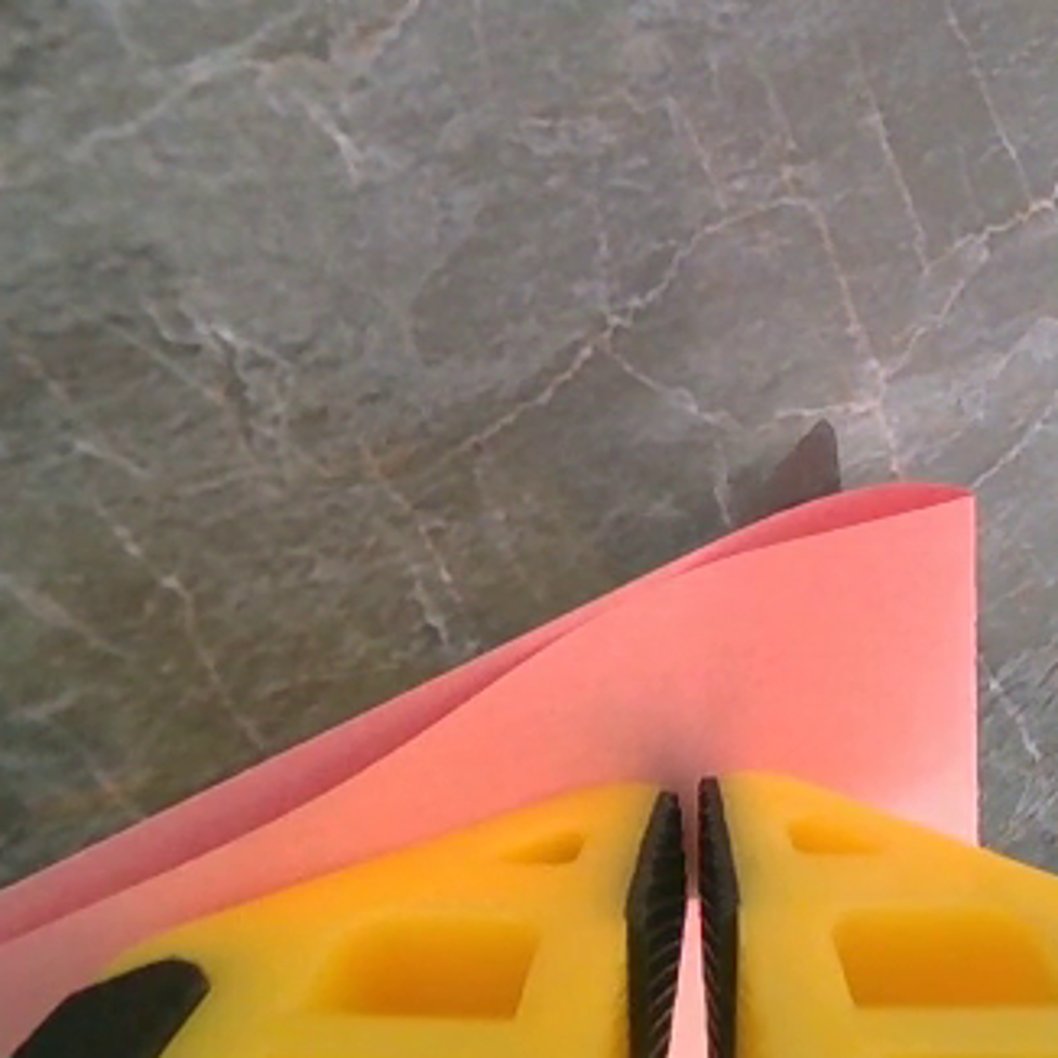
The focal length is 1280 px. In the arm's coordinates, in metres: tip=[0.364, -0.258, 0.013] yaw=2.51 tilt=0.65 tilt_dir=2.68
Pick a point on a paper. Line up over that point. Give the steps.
Paper: pixel (803, 647)
Spot straight below the gripper: (675, 826)
Error right in the image ≈ 0.010 m
Error up in the image ≈ 0.012 m
Image right, in the arm's axes = (cos(yaw), sin(yaw)) = (cos(2.51), sin(2.51)) = (-0.807, 0.590)
Image up, in the arm's axes = (-sin(yaw), cos(yaw)) = (-0.590, -0.807)
Move = error right · image right + error up · image up = 0.010 · (-0.807, 0.590) + 0.012 · (-0.590, -0.807) = (-0.015, -0.004) m
Goal = tip + move = (0.364, -0.258) + (-0.015, -0.004) = (0.349, -0.262) m
Length of the move = √((-0.015)² + (-0.004)²) = 0.016 m
Lined up to begin with (within 0.02 m)? 0.016 < 0.02, so yes
